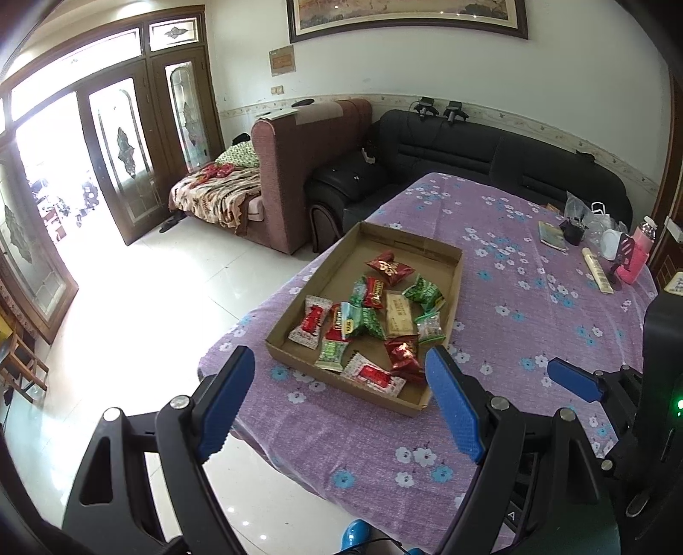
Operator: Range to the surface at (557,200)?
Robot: It's 106.0 centimeters away.
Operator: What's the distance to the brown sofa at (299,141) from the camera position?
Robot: 125.5 centimeters or so.
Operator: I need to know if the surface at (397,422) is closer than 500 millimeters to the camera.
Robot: yes
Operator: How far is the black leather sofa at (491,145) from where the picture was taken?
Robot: Depth: 119.2 centimeters.
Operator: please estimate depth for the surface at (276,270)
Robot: The depth is 161.0 centimeters.
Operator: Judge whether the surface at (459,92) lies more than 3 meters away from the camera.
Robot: no
